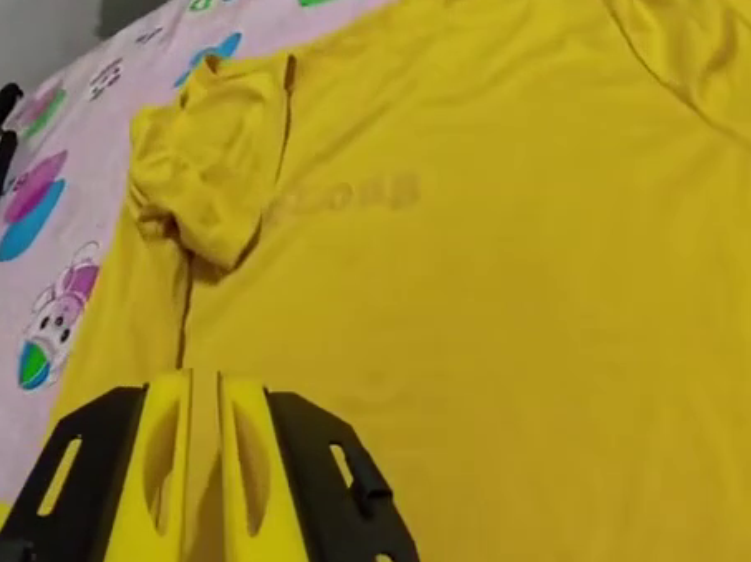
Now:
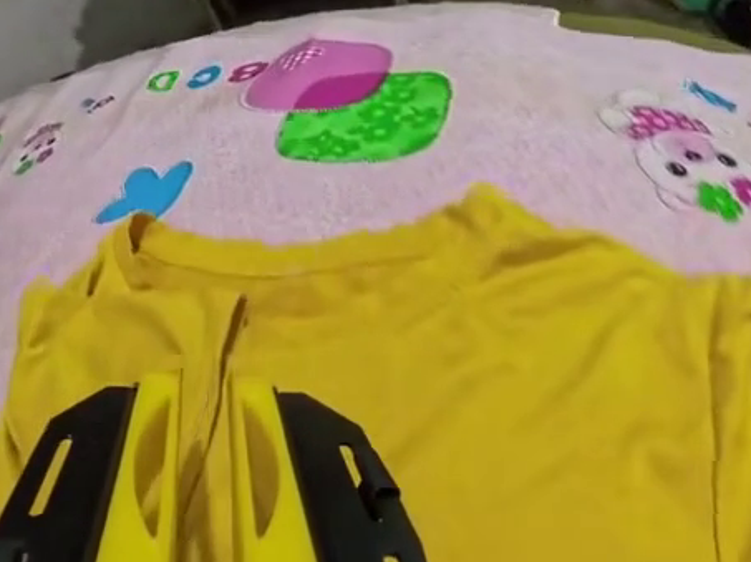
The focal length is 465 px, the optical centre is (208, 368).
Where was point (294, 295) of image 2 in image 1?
[330, 50]
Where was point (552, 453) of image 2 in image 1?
[513, 51]
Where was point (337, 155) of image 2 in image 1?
out of view
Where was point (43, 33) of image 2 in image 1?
[67, 37]
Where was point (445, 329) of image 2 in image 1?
[428, 27]
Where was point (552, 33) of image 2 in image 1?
out of view
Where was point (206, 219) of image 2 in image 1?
[259, 49]
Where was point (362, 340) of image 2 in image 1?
[379, 48]
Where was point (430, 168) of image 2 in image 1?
out of view
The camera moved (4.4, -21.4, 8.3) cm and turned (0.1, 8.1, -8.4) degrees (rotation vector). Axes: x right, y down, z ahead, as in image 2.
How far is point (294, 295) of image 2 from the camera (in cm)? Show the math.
Same point in image 1: (330, 50)
Lens distortion: too large to triangulate
Depth ≈ 26.9 cm
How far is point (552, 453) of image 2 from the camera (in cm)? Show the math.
Same point in image 1: (513, 51)
Lens distortion: too large to triangulate
Depth ≈ 16.9 cm
